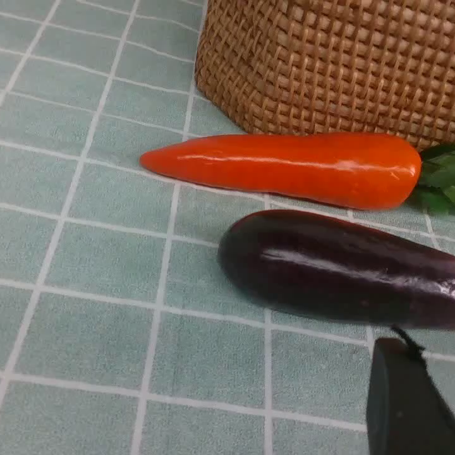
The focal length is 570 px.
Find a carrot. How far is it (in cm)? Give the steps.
Position in the image: (288, 167)
Opposite edges: (328, 133), (331, 205)
Size in pixels = sqrt((331 - 328)**2 + (205 - 133)**2) = 72 px
Physical size ~ 3.7 cm
Depth = focal length * physical size / size in pixels = 570 * 3.7 / 72 = 29.3 cm
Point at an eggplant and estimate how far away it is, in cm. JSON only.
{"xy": [370, 272], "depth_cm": 22.7}
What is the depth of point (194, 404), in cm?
20.8
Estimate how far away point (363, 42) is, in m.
0.287
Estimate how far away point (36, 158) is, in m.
0.270
